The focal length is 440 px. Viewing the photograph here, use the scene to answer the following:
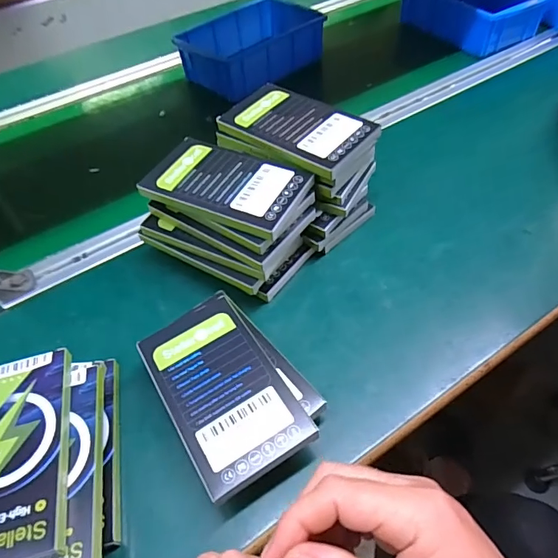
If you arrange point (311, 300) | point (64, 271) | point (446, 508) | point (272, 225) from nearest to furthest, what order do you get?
point (446, 508)
point (272, 225)
point (311, 300)
point (64, 271)

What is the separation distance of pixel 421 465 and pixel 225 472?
50.2cm

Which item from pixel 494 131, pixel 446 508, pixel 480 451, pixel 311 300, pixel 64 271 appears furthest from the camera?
pixel 480 451

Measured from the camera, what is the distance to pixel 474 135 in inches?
21.19

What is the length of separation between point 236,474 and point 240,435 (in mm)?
24

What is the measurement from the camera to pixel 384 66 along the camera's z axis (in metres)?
0.80

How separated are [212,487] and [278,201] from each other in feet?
0.70

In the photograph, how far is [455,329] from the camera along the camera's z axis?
1.216 feet

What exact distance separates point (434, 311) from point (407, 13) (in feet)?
1.91

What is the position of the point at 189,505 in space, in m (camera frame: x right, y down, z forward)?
(-0.061, 0.154, 0.303)

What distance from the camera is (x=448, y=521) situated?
185 millimetres

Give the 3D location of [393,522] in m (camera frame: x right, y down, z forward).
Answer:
(0.048, 0.103, 0.187)

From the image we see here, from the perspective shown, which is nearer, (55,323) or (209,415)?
(209,415)

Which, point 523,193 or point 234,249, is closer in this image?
point 234,249

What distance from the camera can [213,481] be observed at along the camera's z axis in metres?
0.28

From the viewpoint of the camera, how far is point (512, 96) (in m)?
0.59

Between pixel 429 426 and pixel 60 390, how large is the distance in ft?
2.96

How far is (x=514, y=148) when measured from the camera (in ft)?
1.70

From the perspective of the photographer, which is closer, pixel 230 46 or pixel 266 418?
pixel 266 418

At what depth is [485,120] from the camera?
554 millimetres

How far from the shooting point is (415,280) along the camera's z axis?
40.3 cm

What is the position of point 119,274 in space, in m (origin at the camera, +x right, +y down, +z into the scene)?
(-0.156, -0.004, 0.436)

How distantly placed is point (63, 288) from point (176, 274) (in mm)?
114
